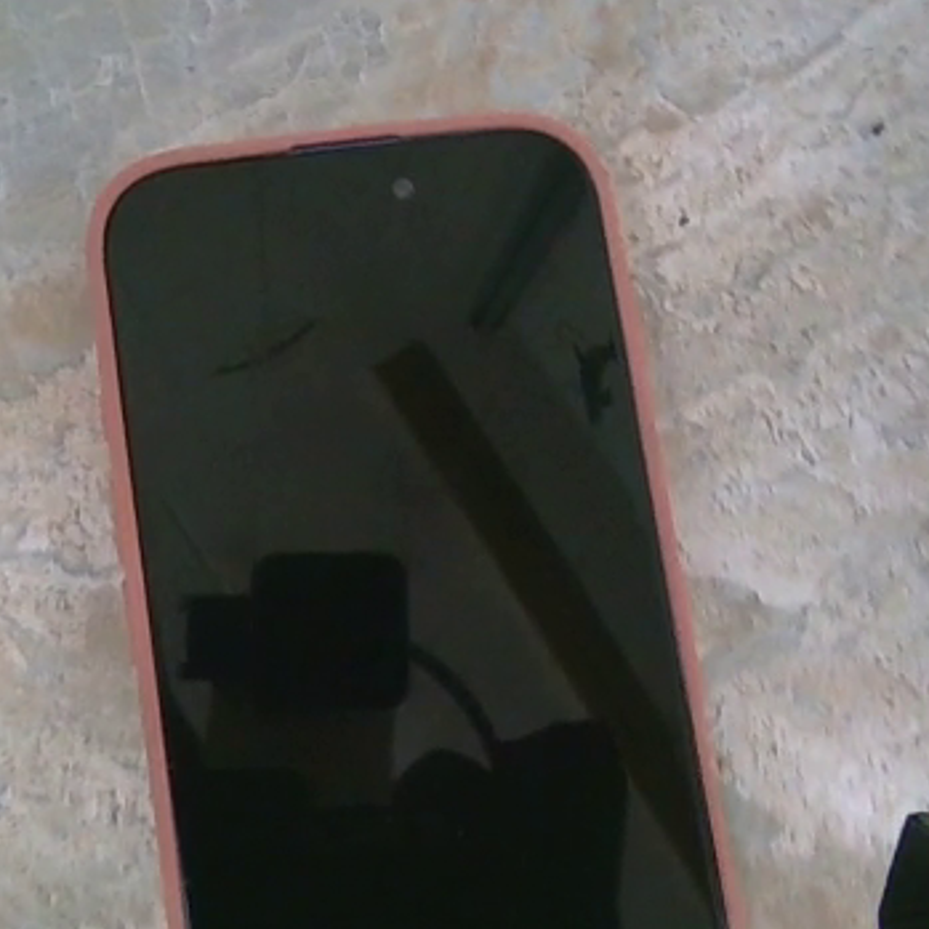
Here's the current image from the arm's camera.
1. Is the axis the gripper points along within 2 inches of the glossy dark-screened phone @ (445, 858)?
a: Yes
b: No
a
2. Does the salmon-pink phone case @ (565, 134) need to move down or up in the image so that it reaches the glossy dark-screened phone @ (445, 858)?
a: down
b: up
a
3. Pick right or left: where is the salmon-pink phone case @ (565, 134) relative to the gripper jaws in the photo?
a: left
b: right
b
